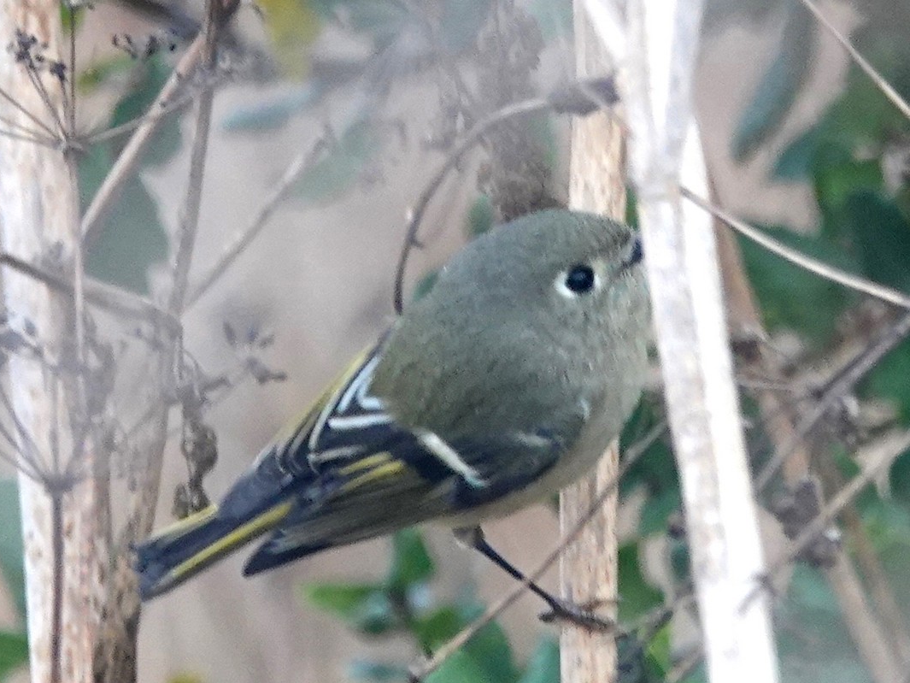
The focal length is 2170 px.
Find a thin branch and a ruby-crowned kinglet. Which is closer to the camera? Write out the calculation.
Thin branch: at (140, 140), depth ~ 36.7 cm
Ruby-crowned kinglet: at (449, 403), depth ~ 40.4 cm
Compare the depths: 36.7 < 40.4
Closer: thin branch
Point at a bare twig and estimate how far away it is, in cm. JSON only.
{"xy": [479, 132], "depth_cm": 34.4}
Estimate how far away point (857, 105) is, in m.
0.380
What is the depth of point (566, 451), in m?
0.390
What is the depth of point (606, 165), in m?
0.360
